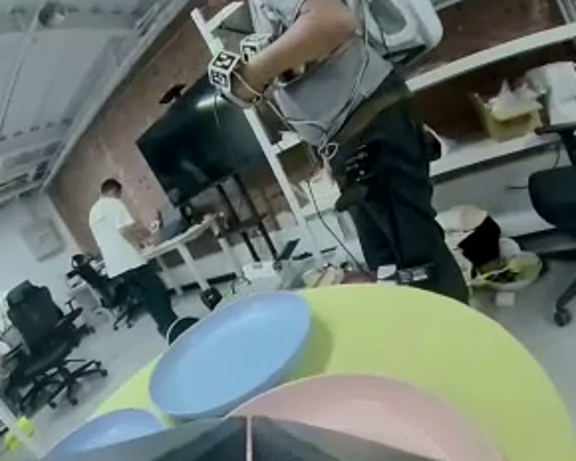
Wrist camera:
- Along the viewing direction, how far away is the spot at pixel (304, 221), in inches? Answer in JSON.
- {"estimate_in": 73.2}
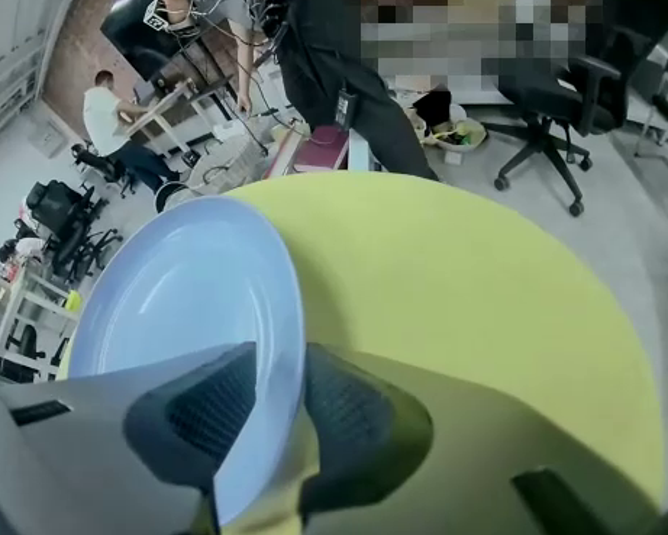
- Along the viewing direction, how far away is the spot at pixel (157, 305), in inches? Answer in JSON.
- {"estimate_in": 5.7}
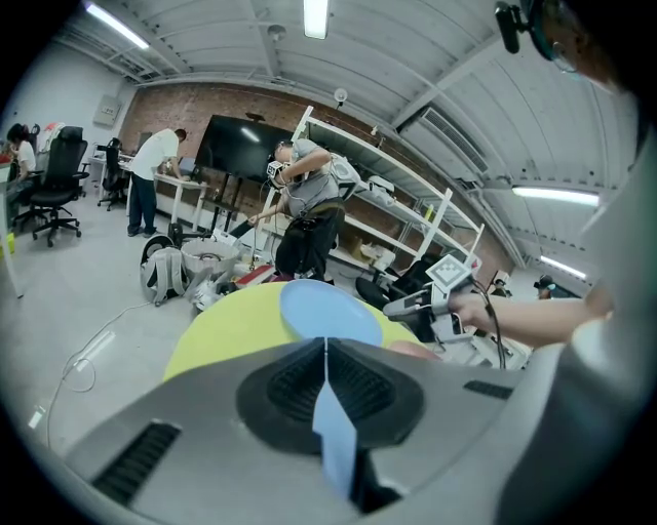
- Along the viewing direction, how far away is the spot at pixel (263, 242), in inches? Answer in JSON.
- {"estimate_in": 84.8}
